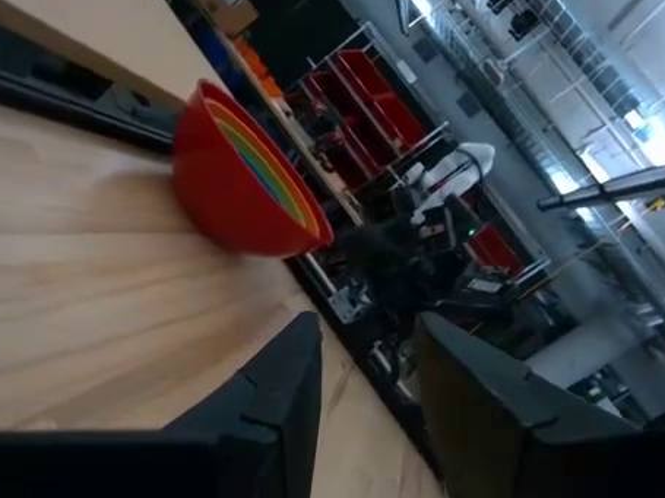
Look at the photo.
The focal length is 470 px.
Hey, which is nearer the camera, the spot at (540, 206) or the spot at (626, 70)?
Answer: The spot at (626, 70).
Of the spot at (635, 51) and the spot at (532, 130), which lies nearer to the camera?
Answer: The spot at (635, 51).
Say the depth of the spot at (199, 28). (Unit: cm)
Answer: About 329 centimetres.
What's the z-distance of the spot at (326, 24) from the camera? (Unit: cm)
Answer: About 481 centimetres.
What's the z-distance of the spot at (509, 488) from the camera? (Unit: cm)
Answer: About 6 centimetres.
distance the spot at (532, 130) and the spot at (509, 488)
(Unit: cm)
Answer: About 510 centimetres.
